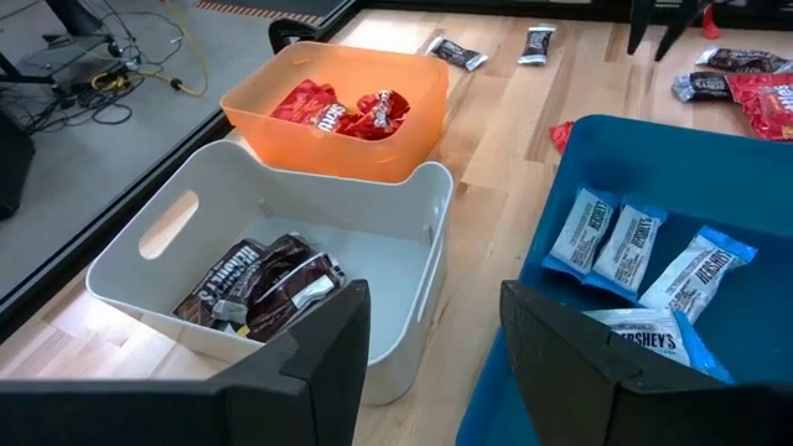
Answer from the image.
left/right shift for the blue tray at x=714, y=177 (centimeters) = 20.1 to the right
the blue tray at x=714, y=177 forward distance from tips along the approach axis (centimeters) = 16.8
